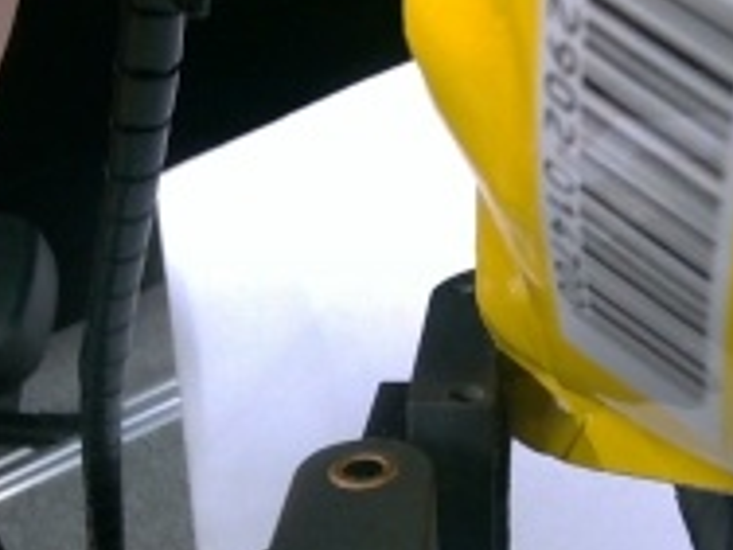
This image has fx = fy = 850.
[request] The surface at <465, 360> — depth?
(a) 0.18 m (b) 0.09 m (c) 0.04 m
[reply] b
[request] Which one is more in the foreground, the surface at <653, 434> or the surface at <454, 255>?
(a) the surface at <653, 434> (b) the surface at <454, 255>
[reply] a
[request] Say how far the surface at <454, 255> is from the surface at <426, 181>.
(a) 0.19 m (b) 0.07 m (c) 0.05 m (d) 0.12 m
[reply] c
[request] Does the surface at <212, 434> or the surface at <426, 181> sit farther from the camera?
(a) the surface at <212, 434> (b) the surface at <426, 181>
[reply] b
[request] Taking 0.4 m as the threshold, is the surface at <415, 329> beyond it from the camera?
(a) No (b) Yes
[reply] a
